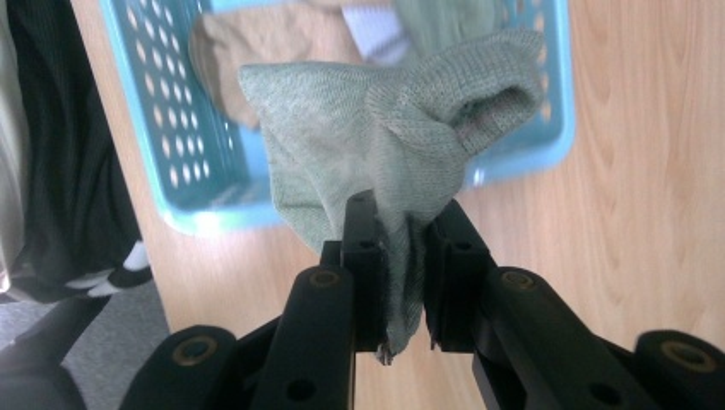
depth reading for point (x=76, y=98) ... 0.260 m
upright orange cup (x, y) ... no upright orange cup visible
